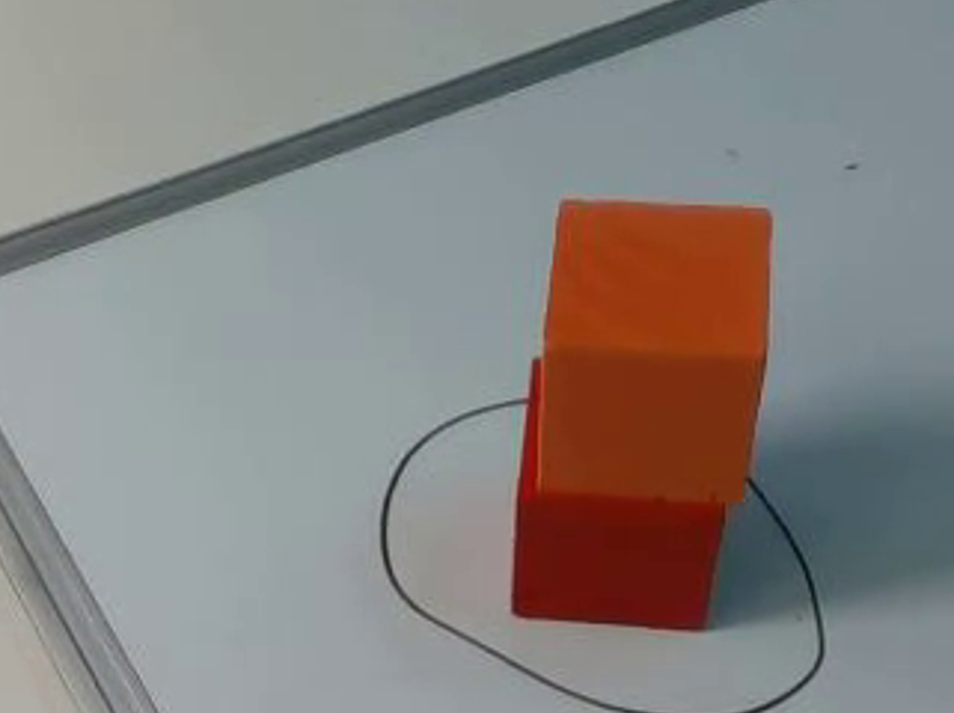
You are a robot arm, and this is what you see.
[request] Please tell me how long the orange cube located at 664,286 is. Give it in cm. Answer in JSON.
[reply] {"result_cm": 6.9}
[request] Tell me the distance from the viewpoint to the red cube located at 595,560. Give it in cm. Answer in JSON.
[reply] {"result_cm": 45.6}
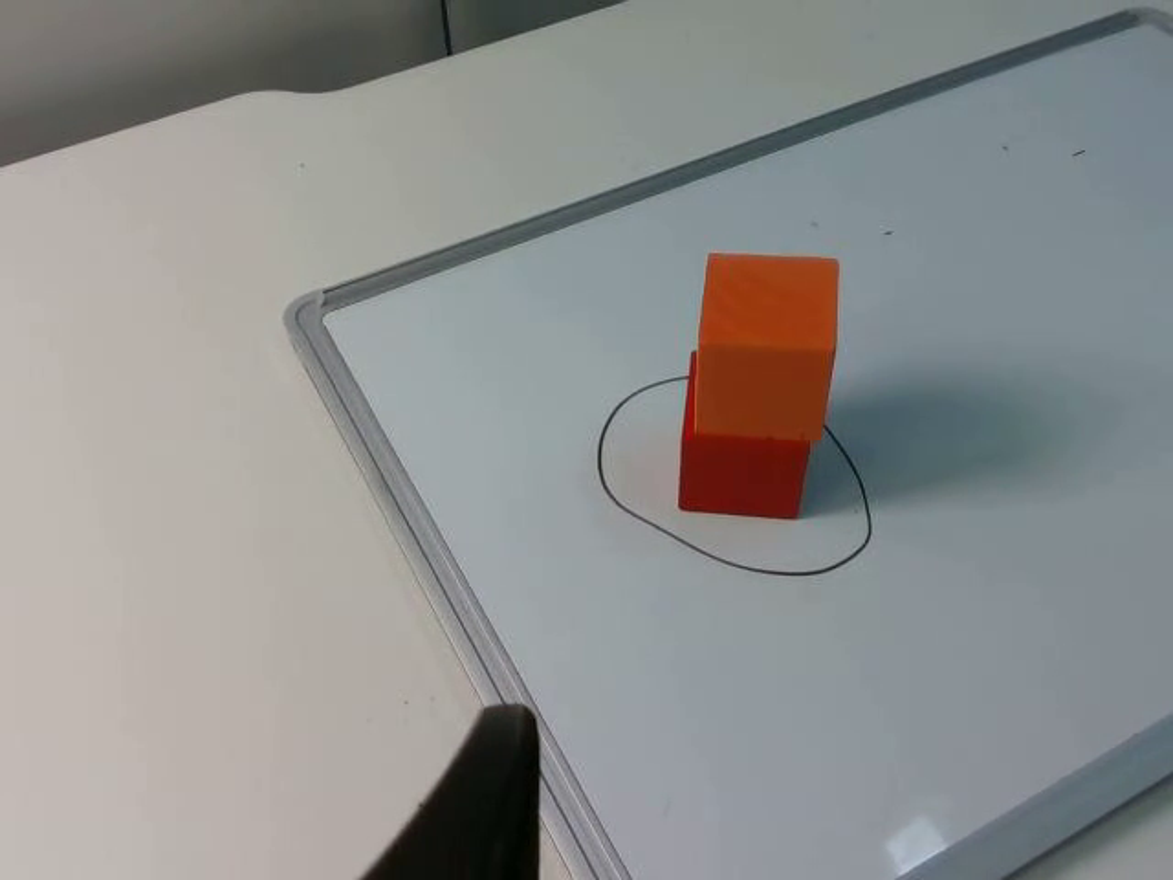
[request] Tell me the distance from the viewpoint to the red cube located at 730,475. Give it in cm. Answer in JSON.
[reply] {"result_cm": 45.7}
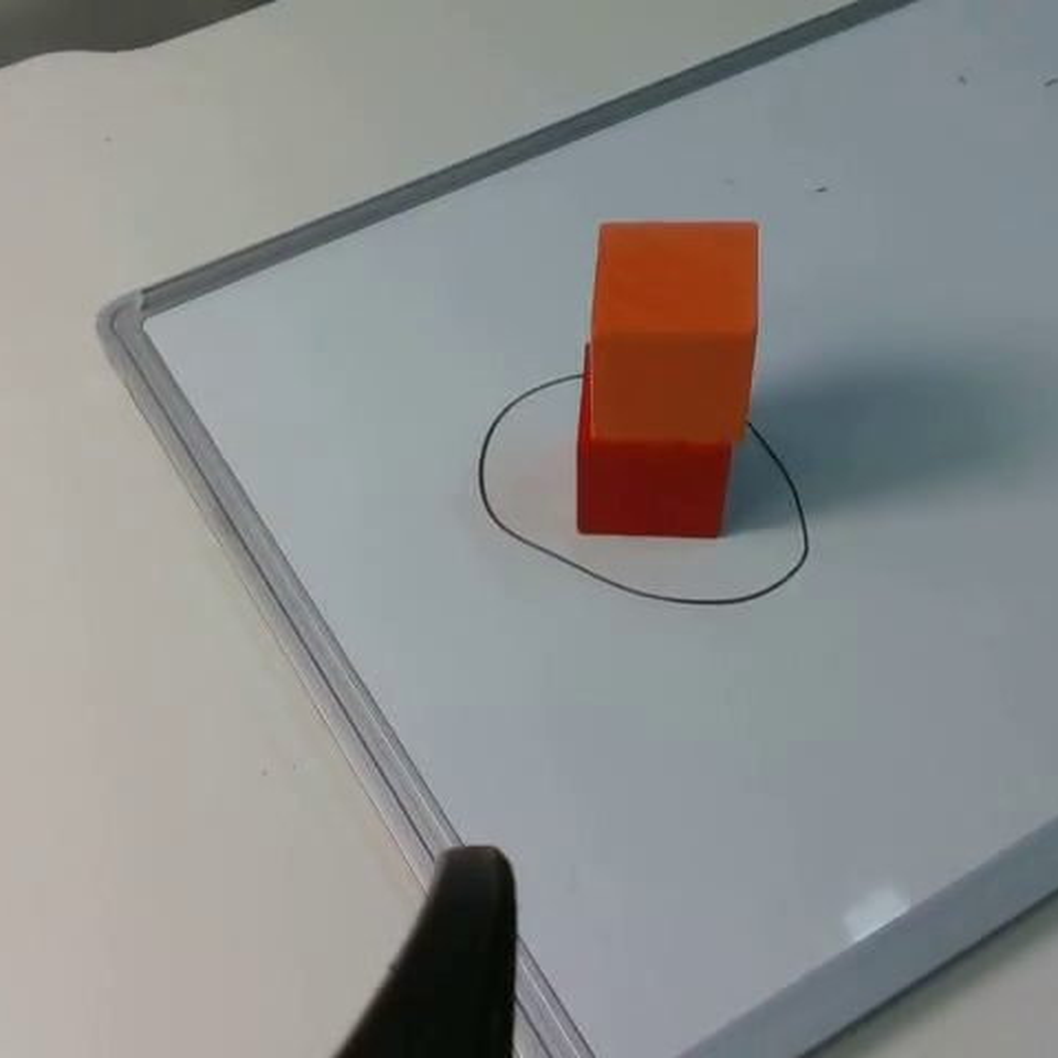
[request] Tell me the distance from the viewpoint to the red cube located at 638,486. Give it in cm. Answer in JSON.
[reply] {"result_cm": 45.8}
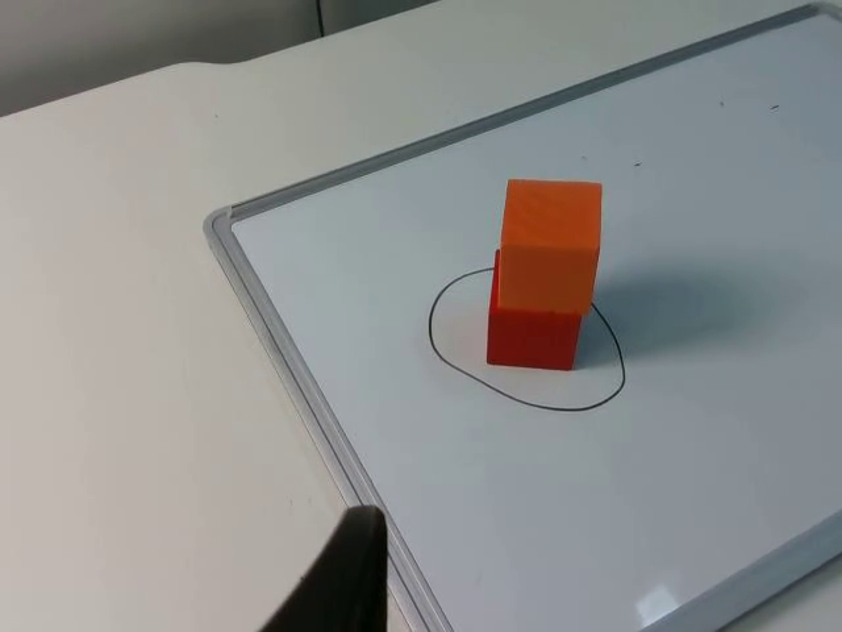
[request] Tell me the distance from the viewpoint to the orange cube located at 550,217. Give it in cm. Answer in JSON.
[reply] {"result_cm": 41.2}
